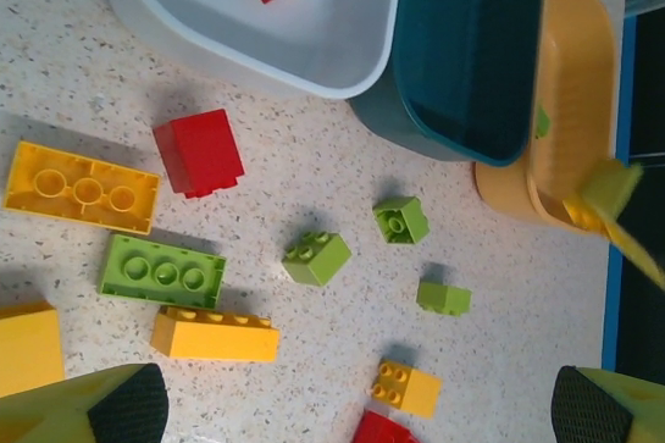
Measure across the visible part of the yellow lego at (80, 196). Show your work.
Actual span ~ 3.0 cm
Edges: (76, 219), (88, 157)
Span in the image = sqrt((88 - 76)**2 + (219 - 157)**2) = 63 px
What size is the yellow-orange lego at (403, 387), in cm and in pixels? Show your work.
Actual span ~ 4.8 cm
Edges: (377, 379), (436, 399)
Span in the image = sqrt((436 - 377)**2 + (399 - 379)**2) = 62 px
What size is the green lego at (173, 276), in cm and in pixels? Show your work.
Actual span ~ 6.2 cm
Edges: (105, 263), (219, 286)
Span in the image = sqrt((219 - 105)**2 + (286 - 263)**2) = 116 px
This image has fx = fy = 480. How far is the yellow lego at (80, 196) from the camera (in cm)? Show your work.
Depth = focal length * actual span / span in the image = 480 * 3.0 / 63 = 22.9 cm
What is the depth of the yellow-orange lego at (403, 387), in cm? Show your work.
Depth = focal length * actual span / span in the image = 480 * 4.8 / 62 = 37.2 cm
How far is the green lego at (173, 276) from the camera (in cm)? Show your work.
Depth = focal length * actual span / span in the image = 480 * 6.2 / 116 = 25.7 cm
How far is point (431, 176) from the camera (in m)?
0.416
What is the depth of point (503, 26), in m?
0.428
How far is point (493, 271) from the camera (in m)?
0.476
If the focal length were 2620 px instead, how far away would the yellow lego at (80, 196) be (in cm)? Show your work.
Depth = focal length * actual span / span in the image = 2620 * 3.0 / 63 = 124.8 cm
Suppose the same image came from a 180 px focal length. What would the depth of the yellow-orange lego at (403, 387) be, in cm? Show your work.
Depth = focal length * actual span / span in the image = 180 * 4.8 / 62 = 13.9 cm
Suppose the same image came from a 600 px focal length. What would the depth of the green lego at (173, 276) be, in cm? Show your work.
Depth = focal length * actual span / span in the image = 600 * 6.2 / 116 = 32.1 cm
